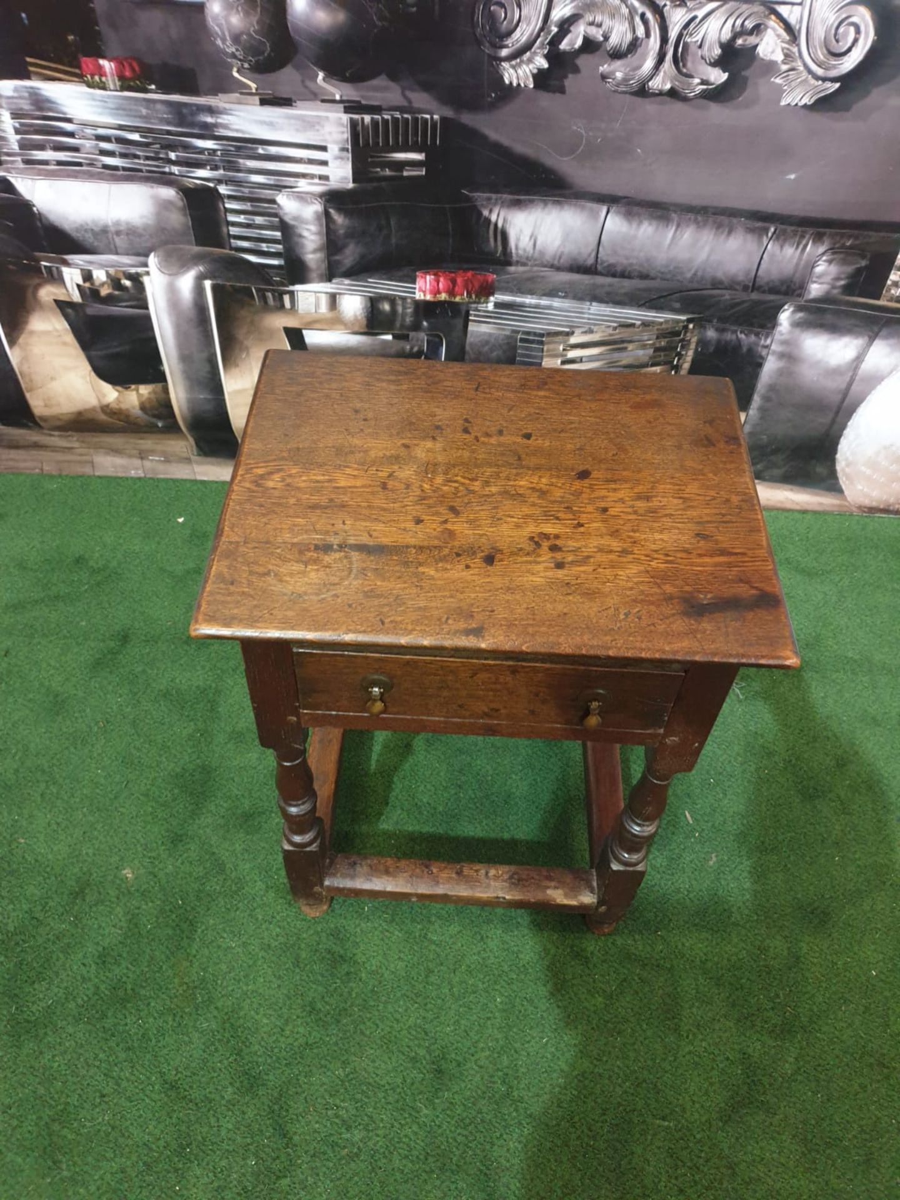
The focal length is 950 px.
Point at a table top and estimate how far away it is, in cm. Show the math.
Pixel: (494, 514)
Edges: (229, 495), (767, 538)
Size in pixels = √((767 − 229)² + (538 − 495)²) = 540 px
Actual size ≈ 64.1 cm
Distance = focal length × actual size / size in pixels = 950 × 64.1 / 540 = 112.8 cm
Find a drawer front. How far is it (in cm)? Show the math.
Pixel: (485, 697)
Edges: (298, 683), (669, 708)
Size in pixels = √((669 − 298)² + (708 − 683)²) = 372 px
Actual size ≈ 43.2 cm
Distance = focal length × actual size / size in pixels = 950 × 43.2 / 372 = 110.3 cm
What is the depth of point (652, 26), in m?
1.52
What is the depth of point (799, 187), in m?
1.61
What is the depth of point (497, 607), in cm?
102.6
